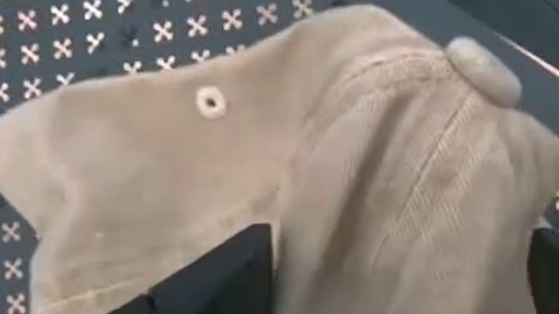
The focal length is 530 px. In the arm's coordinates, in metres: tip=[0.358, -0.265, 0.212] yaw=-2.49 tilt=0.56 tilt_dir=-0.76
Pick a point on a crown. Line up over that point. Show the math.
Crown: at (388, 204)
Spot straight below the gripper: (406, 261)
Offset right in the picture ≈ -0.004 m
Offset up in the picture ≈ 0.012 m
Picture right, in the arm's axes = (cos(yaw), sin(yaw)) = (cos(-2.49), sin(-2.49)) = (-0.795, -0.606)
Picture up, in the arm's axes = (-sin(yaw), cos(yaw)) = (0.606, -0.795)
Move = offset right × picture right + offset up × picture up = -0.004 × (-0.795, -0.606) + 0.012 × (0.606, -0.795) = (0.010, -0.007) m
Goal = tip + move = (0.358, -0.265) + (0.010, -0.007) = (0.368, -0.272) m
Length of the move = √(0.010² + (-0.007)²) = 0.012 m
Lined up to begin with (within 0.02 m)? 0.012 < 0.02, so yes
